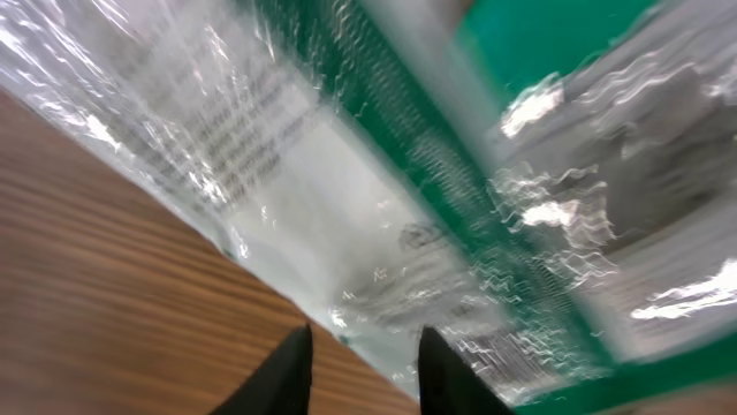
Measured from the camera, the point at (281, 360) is 0.073 m away.
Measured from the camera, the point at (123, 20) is 0.085 m away.
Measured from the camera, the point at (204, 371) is 0.166 m away.
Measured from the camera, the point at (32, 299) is 0.144 m away.
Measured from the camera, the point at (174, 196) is 0.113 m away.
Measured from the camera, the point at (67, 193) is 0.113 m away.
